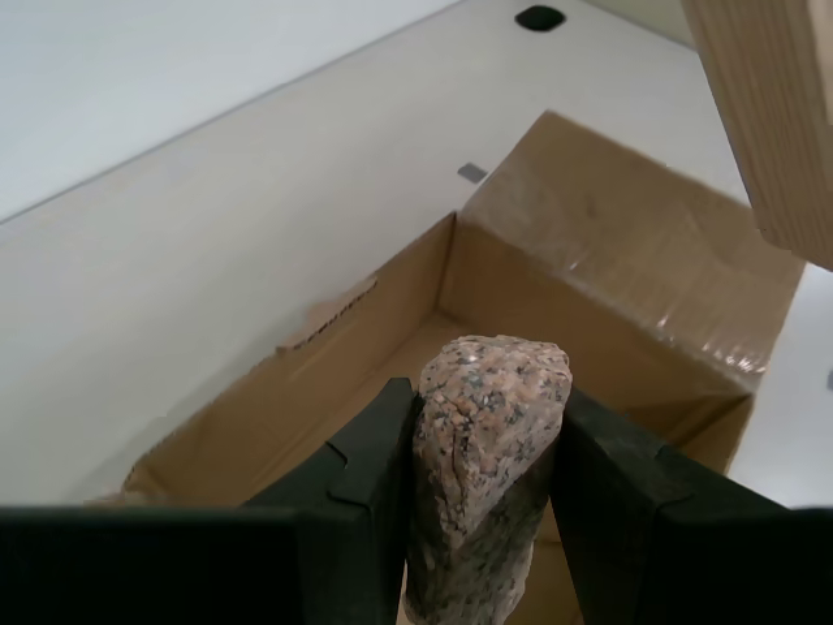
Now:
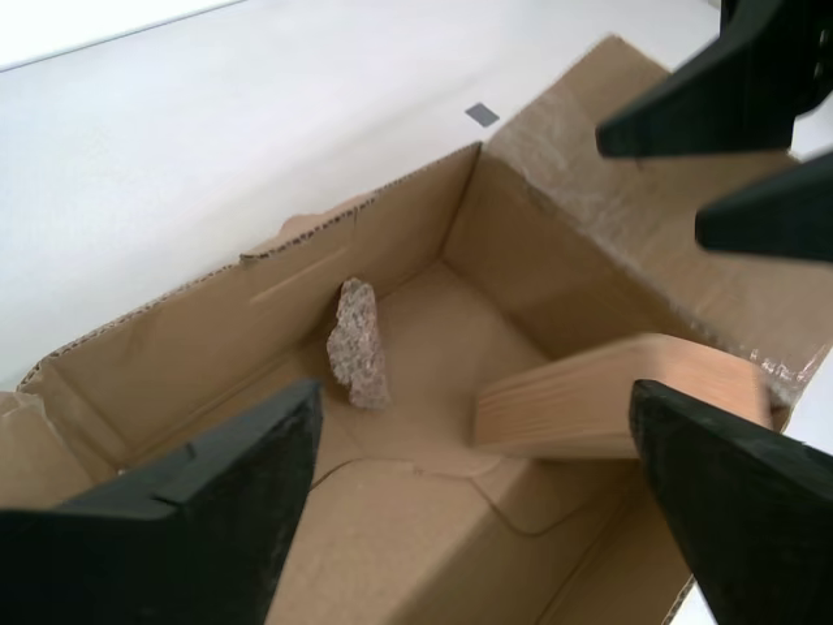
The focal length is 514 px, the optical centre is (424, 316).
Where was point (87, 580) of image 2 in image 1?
on the gripper
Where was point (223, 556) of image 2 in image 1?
on the gripper
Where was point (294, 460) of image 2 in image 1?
on the gripper
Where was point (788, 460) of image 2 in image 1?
on the gripper
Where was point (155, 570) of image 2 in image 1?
on the gripper
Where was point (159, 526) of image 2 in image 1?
on the gripper
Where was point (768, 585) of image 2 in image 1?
on the gripper
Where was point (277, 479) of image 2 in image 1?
on the gripper
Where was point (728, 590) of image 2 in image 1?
on the gripper
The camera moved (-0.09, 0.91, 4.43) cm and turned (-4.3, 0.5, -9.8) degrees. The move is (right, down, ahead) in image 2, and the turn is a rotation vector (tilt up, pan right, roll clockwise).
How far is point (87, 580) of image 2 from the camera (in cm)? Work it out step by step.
Same point in image 1: it moves with the camera, so can't triangulate
Depth by eye ~ 4.4 cm
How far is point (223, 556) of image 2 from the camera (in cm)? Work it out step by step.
Same point in image 1: it moves with the camera, so can't triangulate
Depth by eye ~ 6.6 cm
